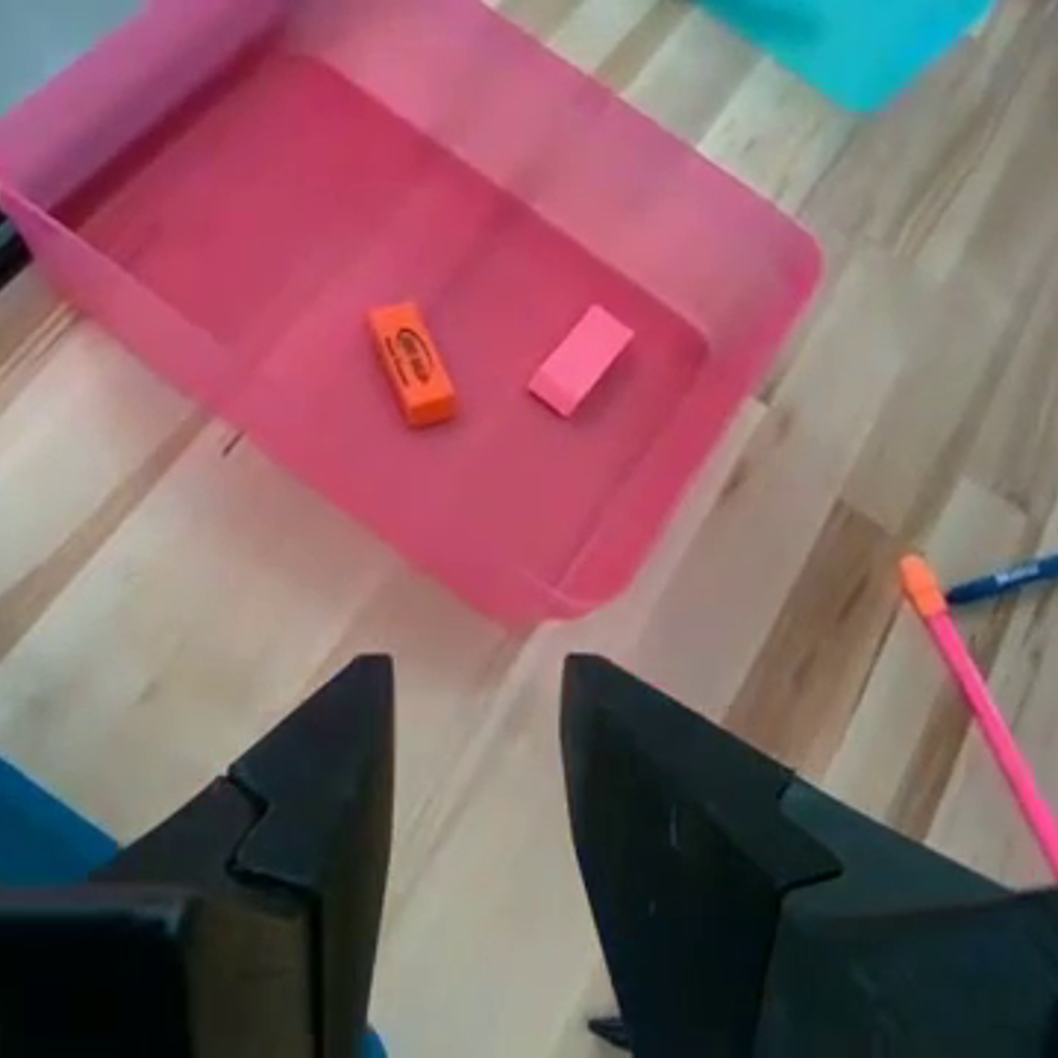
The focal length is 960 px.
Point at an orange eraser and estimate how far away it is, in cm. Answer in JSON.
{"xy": [409, 351], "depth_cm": 37.5}
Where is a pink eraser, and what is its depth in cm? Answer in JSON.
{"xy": [592, 348], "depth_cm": 39.3}
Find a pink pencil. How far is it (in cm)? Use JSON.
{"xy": [918, 577], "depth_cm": 38.9}
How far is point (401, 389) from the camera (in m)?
0.368
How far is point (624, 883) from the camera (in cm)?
8.5
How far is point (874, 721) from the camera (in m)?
0.369
